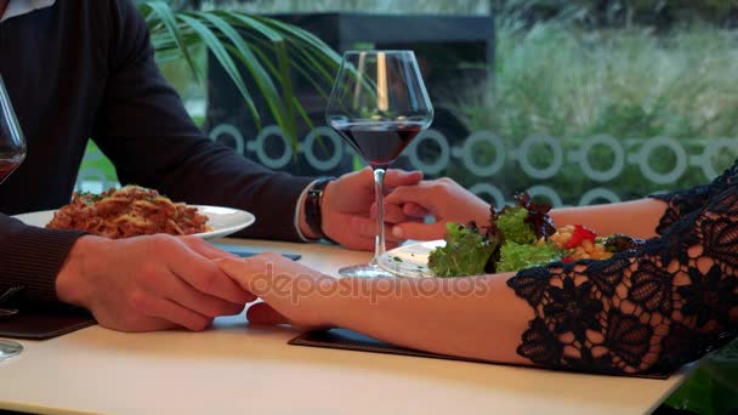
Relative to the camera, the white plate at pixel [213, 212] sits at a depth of 1815 mm.
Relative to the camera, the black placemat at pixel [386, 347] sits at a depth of 1386 mm.
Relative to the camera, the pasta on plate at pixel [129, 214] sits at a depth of 1671 mm.
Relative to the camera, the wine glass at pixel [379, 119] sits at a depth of 1581 mm.
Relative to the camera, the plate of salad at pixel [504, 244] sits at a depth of 1537 mm.
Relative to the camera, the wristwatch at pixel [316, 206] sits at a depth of 1906 mm.
